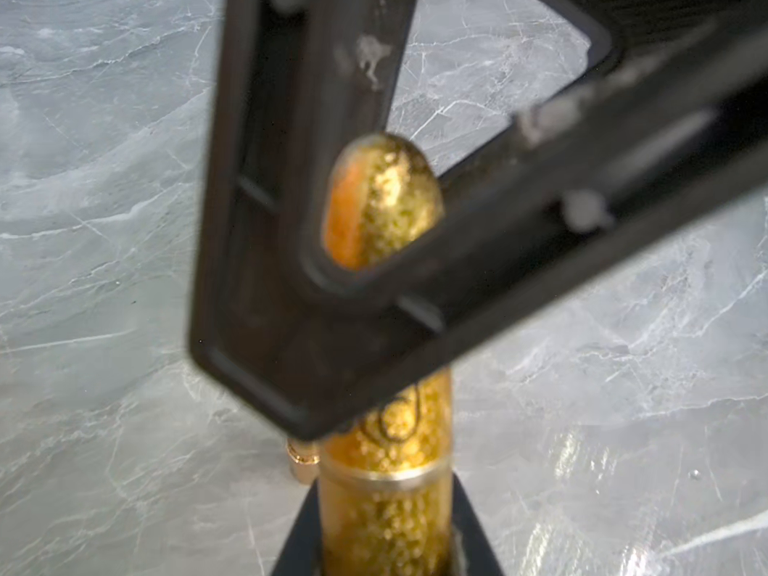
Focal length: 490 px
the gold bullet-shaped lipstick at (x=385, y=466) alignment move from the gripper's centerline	0.000 meters to the left, then 0.034 meters up
